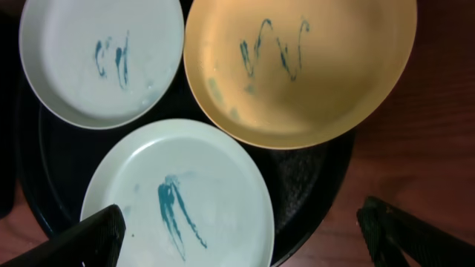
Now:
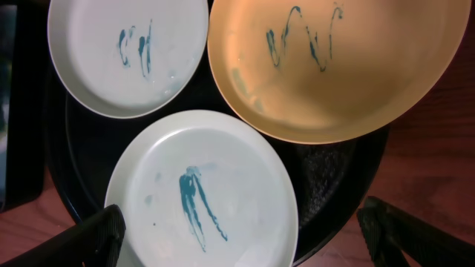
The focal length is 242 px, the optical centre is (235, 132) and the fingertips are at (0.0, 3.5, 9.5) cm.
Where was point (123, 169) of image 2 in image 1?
[100, 181]
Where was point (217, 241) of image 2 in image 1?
[197, 249]
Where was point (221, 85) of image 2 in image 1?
[197, 94]
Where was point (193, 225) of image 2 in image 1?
[172, 234]
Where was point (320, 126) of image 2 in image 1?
[293, 132]
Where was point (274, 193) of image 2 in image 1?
[251, 199]
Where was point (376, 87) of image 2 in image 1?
[343, 94]
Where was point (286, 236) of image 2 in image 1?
[263, 241]
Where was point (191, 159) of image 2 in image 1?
[170, 168]
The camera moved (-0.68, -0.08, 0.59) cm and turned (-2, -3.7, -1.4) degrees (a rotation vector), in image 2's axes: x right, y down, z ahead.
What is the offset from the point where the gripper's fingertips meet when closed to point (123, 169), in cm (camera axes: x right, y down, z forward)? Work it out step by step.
Same point in image 1: (100, 181)
Lens distortion: small
Without the rotation = (100, 181) rotated by (2, 3.7, 1.4) degrees = (120, 168)
Disparity in x = 120 − 123 = -3 px, too small to triangulate
Estimated depth ≈ 24.1 cm
Right of the camera = (x − centre x) × depth ÷ focal length = (123 − 235) × 24.1 ÷ 242 = -11.2 cm
Down from the camera = (y − centre y) × depth ÷ focal length = (169 − 132) × 24.1 ÷ 242 = 3.7 cm
Offset = (right, down, depth) − fingertips = (-11.2, 3.7, 24.1) − (0.0, 3.5, 9.5) = (-11.2, 0.2, 14.6) cm
Would closing now pinch that exact spot? no
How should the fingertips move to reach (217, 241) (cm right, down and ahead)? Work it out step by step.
Same point in image 1: (197, 249)
Lens distortion: small
Without the rotation = (197, 249) rotated by (2, 3.7, 1.4) degrees = (211, 237)
Disparity in x = 211 − 217 = -6 px, too small to triangulate
Estimated depth ≈ 21.7 cm
Right of the camera = (x − centre x) × depth ÷ focal length = (217 − 235) × 21.7 ÷ 242 = -1.6 cm
Down from the camera = (y − centre y) × depth ÷ focal length = (241 − 132) × 21.7 ÷ 242 = 9.8 cm
Offset = (right, down, depth) − fingertips = (-1.6, 9.8, 21.7) − (0.0, 3.5, 9.5) = (-1.6, 6.3, 12.2) cm
Would closing now pinch that exact spot? no
